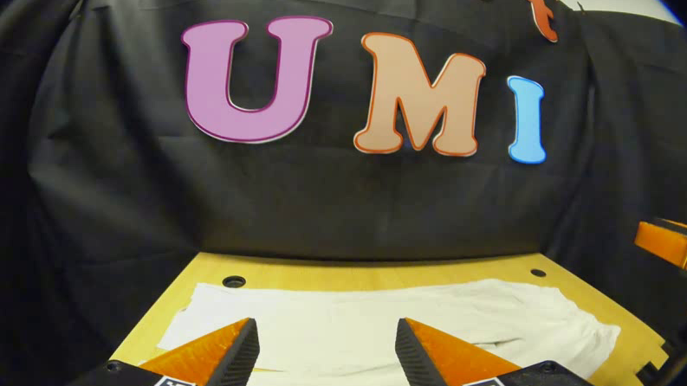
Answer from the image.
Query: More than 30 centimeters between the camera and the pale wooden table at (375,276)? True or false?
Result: True
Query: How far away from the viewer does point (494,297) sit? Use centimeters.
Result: About 50.4 centimeters from the camera.
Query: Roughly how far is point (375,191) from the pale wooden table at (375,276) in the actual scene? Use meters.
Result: Best guess: 0.217 meters.
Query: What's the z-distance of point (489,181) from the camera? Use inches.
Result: It's 25.1 inches away.
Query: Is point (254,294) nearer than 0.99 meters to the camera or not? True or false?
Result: True
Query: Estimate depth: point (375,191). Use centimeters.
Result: It's roughly 60.9 centimeters from the lens.
